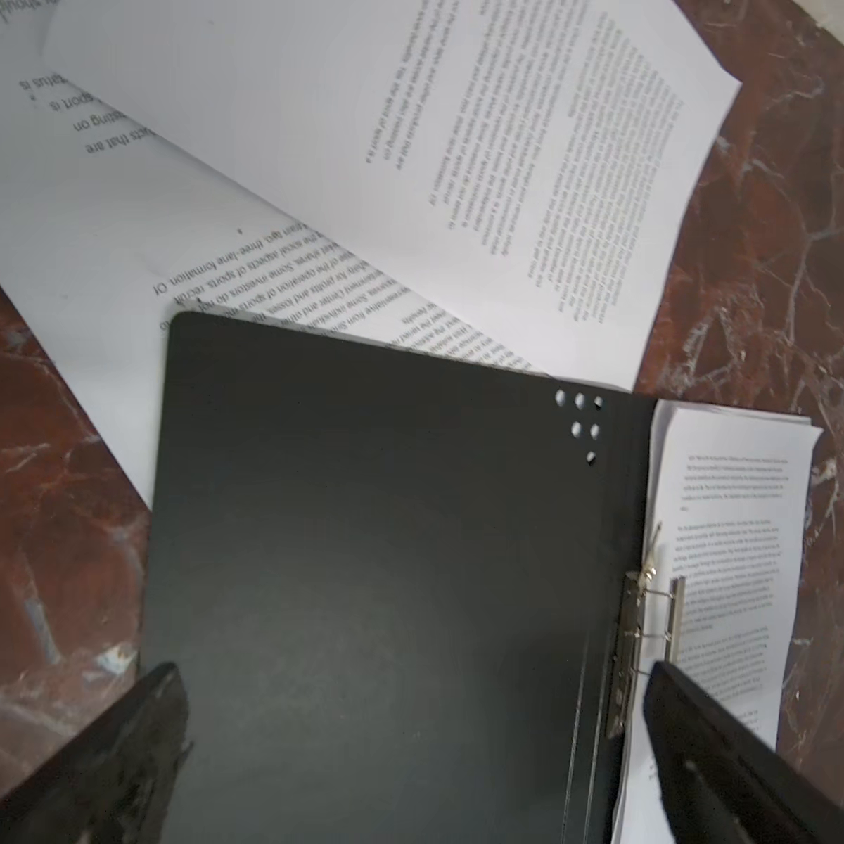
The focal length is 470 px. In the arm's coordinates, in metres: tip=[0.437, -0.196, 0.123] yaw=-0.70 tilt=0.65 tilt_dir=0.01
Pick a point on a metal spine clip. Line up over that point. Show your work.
Metal spine clip: at (638, 578)
Where the gripper would land: (274, 543)
Offset right in the image ≈ 0.222 m
Offset up in the image ≈ -0.055 m
Image right, in the arm's axes = (cos(yaw), sin(yaw)) = (cos(-0.70), sin(-0.70)) = (0.765, -0.644)
Image up, in the arm's axes = (-sin(yaw), cos(yaw)) = (0.644, 0.765)
Move = offset right · image right + offset up · image up = 0.222 · (0.765, -0.644) + (-0.055) · (0.644, 0.765) = (0.134, -0.185) m
New position = tip + move = (0.437, -0.196) + (0.134, -0.185) = (0.571, -0.381) m
Distance to move = √(0.134² + (-0.185)²) = 0.228 m
Already lined up (within 0.02 m)? 0.228 ≥ 0.02, so no
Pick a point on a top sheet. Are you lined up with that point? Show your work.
Top sheet: at (489, 142)
Where the gripper would land: (274, 543)
Offset right in the image ≈ 0.102 m
Offset up in the image ≈ 0.164 m
Image right, in the arm's axes = (cos(yaw), sin(yaw)) = (cos(-0.70), sin(-0.70)) = (0.765, -0.644)
Image up, in the arm's axes = (-sin(yaw), cos(yaw)) = (0.644, 0.765)
Move = offset right · image right + offset up · image up = 0.102 · (0.765, -0.644) + 0.164 · (0.644, 0.765) = (0.184, 0.060) m
New position = tip + move = (0.437, -0.196) + (0.184, 0.060) = (0.621, -0.136) m
Distance to move = √(0.184² + 0.060²) = 0.194 m
Lined up (within 0.02 m)? 0.194 ≥ 0.02, so no
